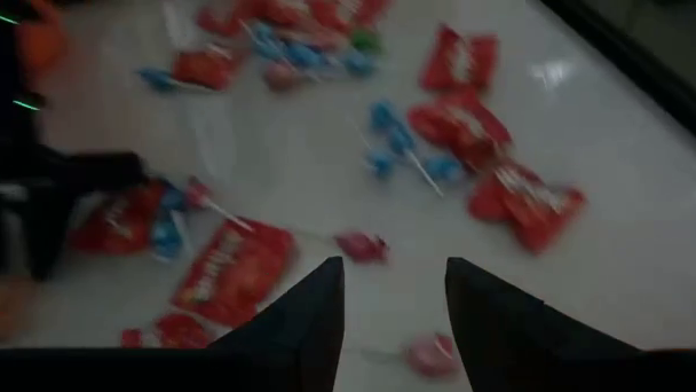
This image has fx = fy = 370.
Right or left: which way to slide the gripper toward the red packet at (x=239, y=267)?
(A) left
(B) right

A

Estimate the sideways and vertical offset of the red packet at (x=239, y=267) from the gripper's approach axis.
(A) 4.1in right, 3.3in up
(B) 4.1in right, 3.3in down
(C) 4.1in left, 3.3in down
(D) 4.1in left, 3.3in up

C

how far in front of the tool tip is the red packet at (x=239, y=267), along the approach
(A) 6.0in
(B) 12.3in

A

